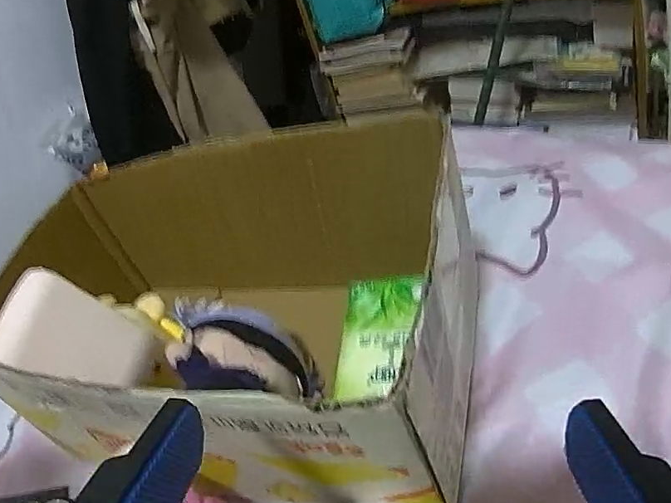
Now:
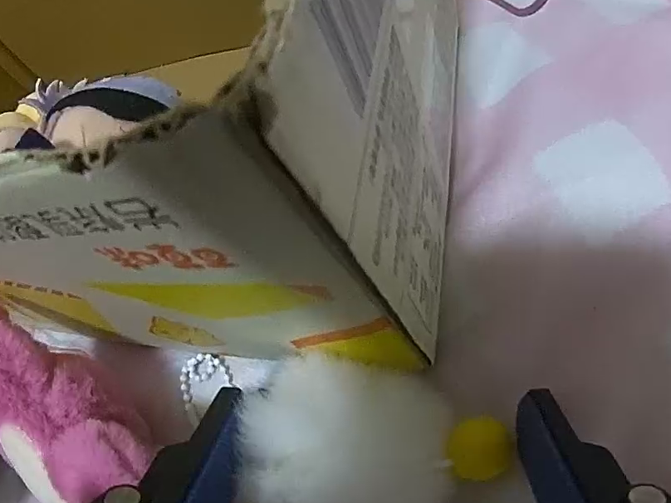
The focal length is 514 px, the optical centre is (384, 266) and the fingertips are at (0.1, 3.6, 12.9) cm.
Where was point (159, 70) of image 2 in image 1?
[254, 296]
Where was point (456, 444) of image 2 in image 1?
out of view
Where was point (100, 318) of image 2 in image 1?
[232, 478]
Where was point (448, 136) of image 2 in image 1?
[468, 372]
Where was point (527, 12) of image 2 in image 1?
[528, 273]
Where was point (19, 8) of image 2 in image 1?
[140, 222]
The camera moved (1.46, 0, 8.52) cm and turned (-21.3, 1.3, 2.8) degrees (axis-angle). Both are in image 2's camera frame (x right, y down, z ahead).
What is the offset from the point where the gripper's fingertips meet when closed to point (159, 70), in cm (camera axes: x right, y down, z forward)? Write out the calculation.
Match in image 1: (254, 296)
Lens distortion: too large to triangulate
Depth by eye ≈ 22.7 cm
Right of the camera ≈ -11.3 cm
Down from the camera ≈ -9.8 cm
Offset = (right, down, depth) - fingertips = (-11.3, -9.8, 22.7) - (0.1, 3.6, 12.9) = (-11.4, -13.4, 9.8) cm
Between the fingers? no
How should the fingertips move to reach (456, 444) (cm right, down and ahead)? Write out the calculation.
Match in image 1: out of view, so can't triangulate
Depth by eye ≈ 11.3 cm
Right of the camera ≈ 1.7 cm
Down from the camera ≈ 4.1 cm
Offset = (right, down, depth) - fingertips = (1.7, 4.1, 11.3) - (0.1, 3.6, 12.9) = (1.6, 0.5, -1.6) cm
Between the fingers? yes
